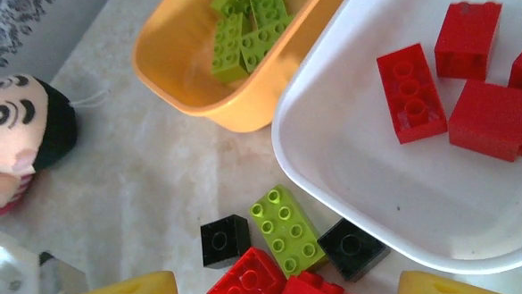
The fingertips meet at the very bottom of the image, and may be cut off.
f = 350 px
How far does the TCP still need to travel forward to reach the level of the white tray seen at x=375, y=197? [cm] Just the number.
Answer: 13.6
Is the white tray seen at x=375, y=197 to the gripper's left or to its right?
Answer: right
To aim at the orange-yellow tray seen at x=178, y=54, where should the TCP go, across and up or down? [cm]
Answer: 10.9 to the left and 1.0 up
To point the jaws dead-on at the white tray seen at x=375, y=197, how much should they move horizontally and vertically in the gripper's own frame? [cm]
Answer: 6.1 to the right and 5.8 down
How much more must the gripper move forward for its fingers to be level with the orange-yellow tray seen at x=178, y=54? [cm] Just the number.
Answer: 30.3
